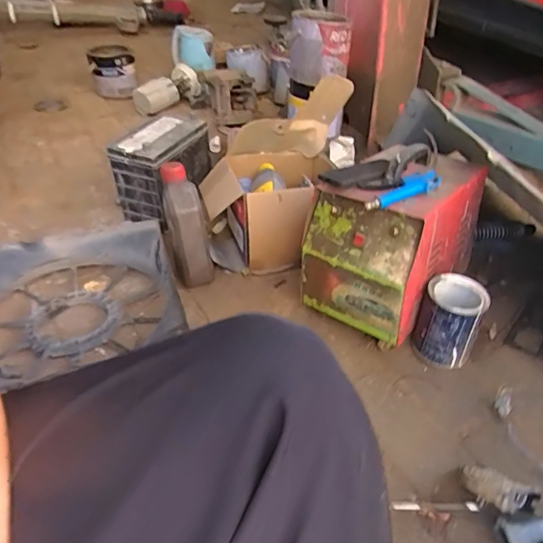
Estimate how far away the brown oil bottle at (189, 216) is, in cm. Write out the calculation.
Endpoints: (175, 161), (197, 287)
True size ≈ 25.1 cm
Apparent size = √((197 - 175)² + (287 - 161)²) = 128 px
Focal length ≈ 490 px
Depth = focal length × true size / apparent size = 490 × 25.1 / 128 = 96.1 cm
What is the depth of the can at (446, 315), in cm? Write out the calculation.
Endpoints: (466, 276), (429, 364)
True size ≈ 17.2 cm
Apparent size = √((466 - 429)² + (364 - 276)²) = 95 px
Depth = focal length × true size / apparent size = 490 × 17.2 / 95 = 88.7 cm
